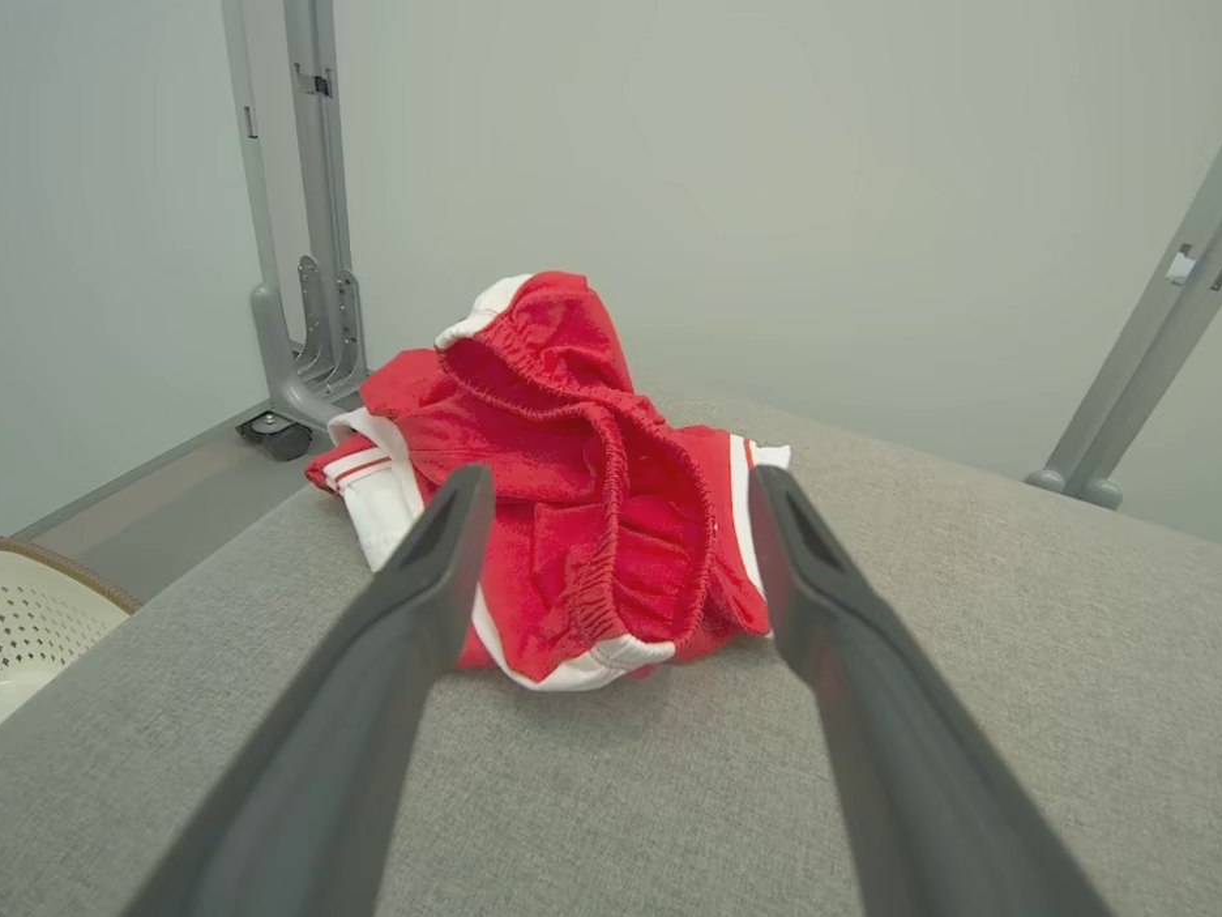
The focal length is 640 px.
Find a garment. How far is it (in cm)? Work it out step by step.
Pixel: (644, 527)
Edge pixels: (391, 362), (727, 642)
Size in pixels = √((727 − 391)² + (642 − 362)²) = 437 px
Actual size ≈ 20.5 cm
Depth = focal length × actual size ÷ size in pixels = 640 × 20.5 ÷ 437 = 30.0 cm
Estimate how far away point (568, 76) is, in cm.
71.9
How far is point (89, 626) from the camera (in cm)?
57.8
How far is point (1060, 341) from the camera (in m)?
0.653
